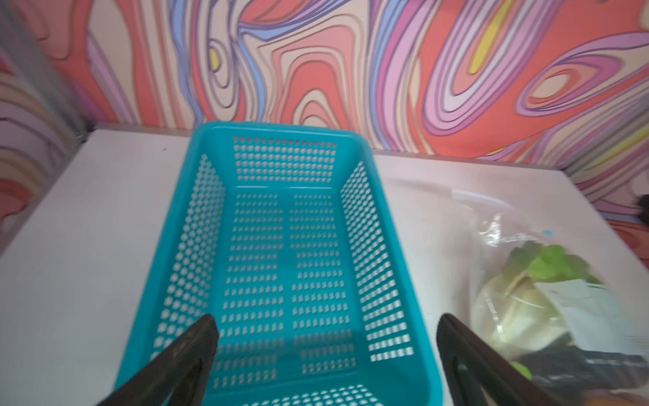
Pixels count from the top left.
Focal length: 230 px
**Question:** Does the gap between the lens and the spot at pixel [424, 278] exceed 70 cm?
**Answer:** no

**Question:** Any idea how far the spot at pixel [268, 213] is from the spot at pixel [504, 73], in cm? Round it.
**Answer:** Best guess: 53 cm.

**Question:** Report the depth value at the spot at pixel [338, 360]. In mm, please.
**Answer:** 287 mm or so.

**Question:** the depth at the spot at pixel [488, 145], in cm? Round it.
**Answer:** 59 cm or so.

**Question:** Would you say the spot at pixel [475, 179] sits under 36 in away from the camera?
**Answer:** yes

